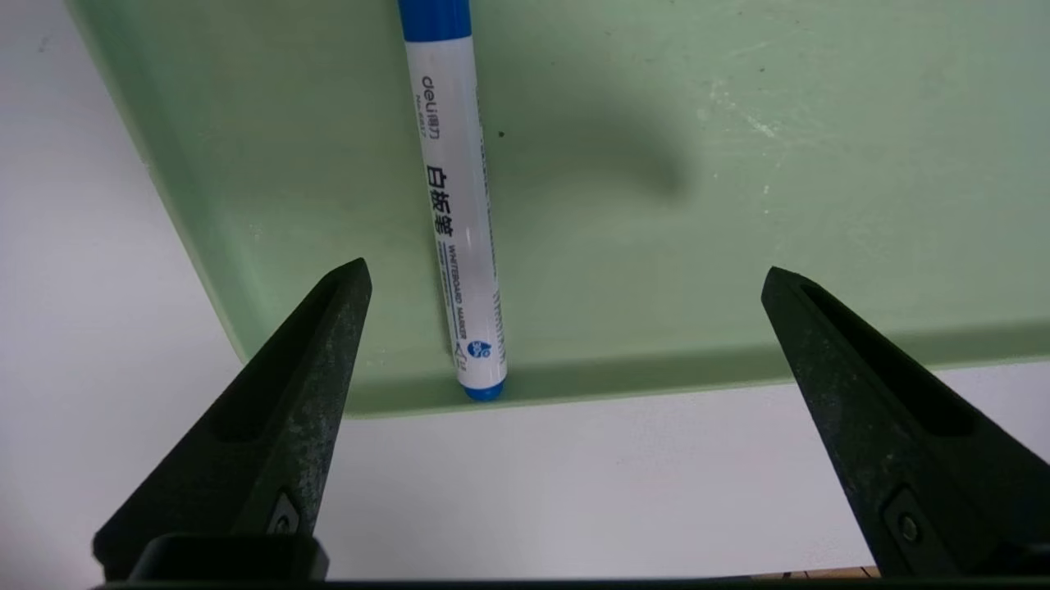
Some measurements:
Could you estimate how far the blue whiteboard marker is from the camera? 4.5 inches
